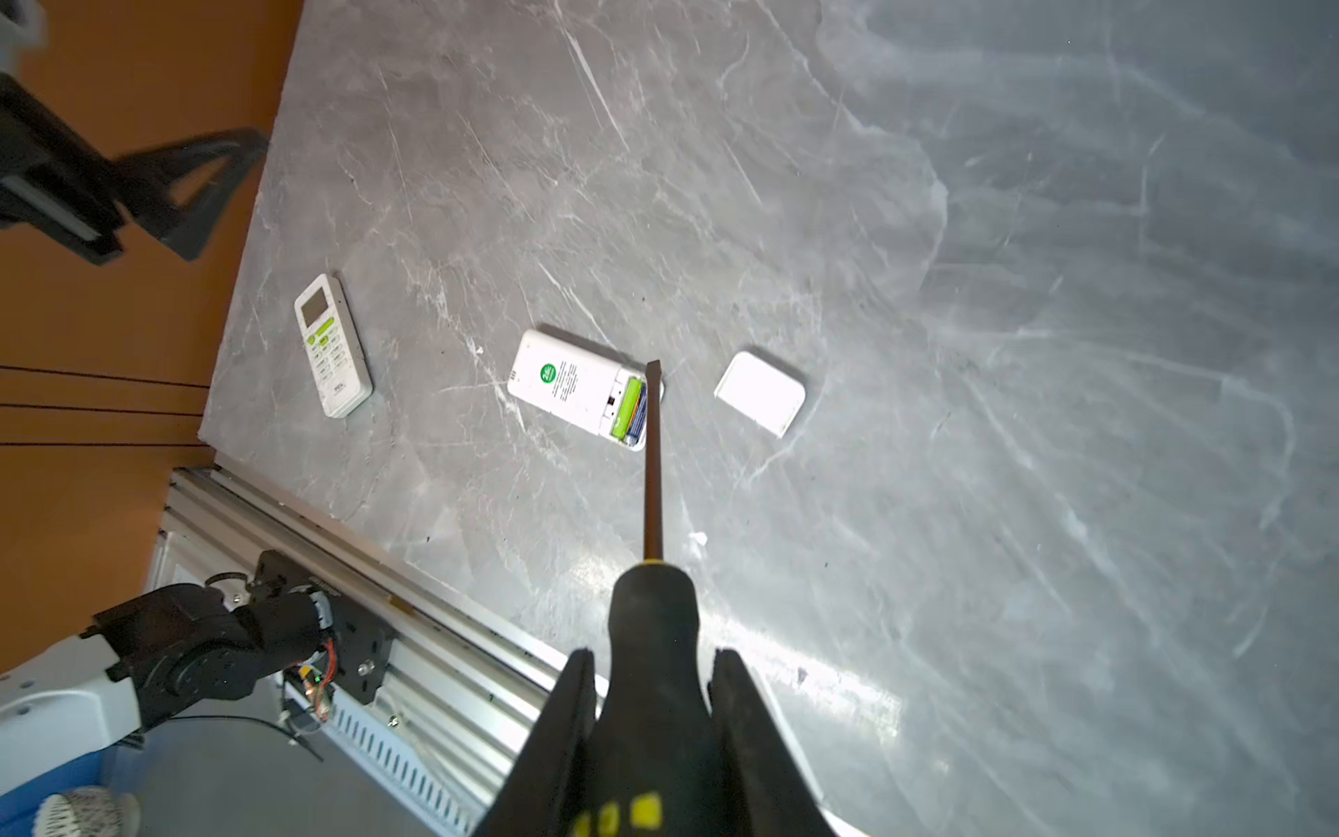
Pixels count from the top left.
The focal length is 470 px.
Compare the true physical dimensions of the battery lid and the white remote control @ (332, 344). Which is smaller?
the battery lid

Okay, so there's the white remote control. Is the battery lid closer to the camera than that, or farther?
closer

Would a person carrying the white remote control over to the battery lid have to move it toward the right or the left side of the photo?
right

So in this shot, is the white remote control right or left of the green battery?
left

